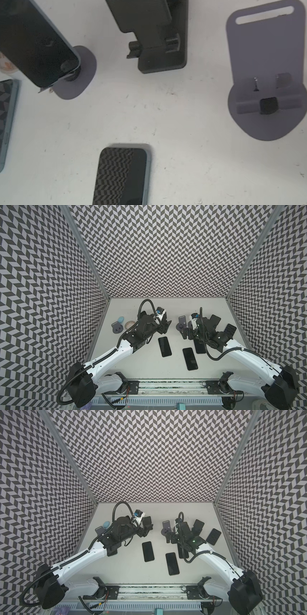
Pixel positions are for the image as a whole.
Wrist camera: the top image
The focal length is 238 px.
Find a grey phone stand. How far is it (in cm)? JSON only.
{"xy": [82, 75], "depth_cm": 36.9}
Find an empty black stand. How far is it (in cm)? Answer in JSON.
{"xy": [143, 13], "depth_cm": 27.2}
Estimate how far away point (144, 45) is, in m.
0.306
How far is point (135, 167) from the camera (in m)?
0.287
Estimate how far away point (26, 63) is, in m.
0.302
